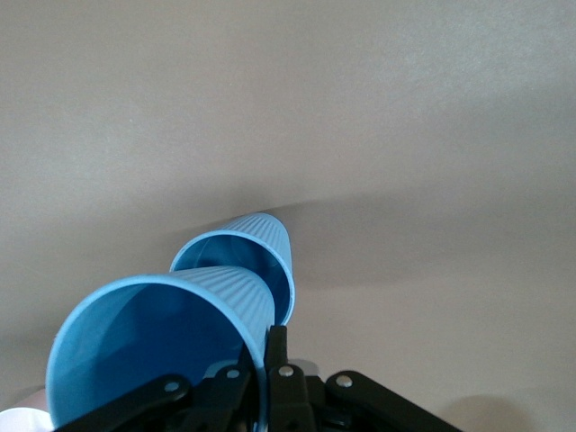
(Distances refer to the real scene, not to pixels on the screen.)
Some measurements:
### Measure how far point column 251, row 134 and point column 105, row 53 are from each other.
5.5 inches

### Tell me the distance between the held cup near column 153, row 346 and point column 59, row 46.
10.7 inches

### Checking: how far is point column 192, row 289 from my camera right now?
4.9 inches

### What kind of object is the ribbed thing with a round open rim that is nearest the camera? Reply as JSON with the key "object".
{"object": "cup"}

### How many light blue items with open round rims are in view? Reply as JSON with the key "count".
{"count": 2}

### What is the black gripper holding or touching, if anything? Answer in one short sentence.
The gripper is holding the front blue cup by its side.

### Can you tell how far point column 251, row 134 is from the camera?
11.7 inches

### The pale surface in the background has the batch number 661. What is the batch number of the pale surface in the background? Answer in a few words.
Batch number 661

